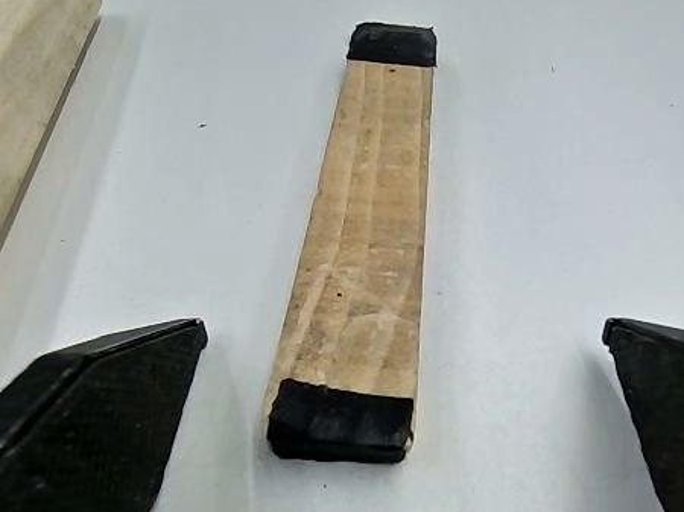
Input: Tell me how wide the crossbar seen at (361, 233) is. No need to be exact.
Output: 0.03 meters
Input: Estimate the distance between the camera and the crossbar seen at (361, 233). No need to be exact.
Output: 0.11 meters
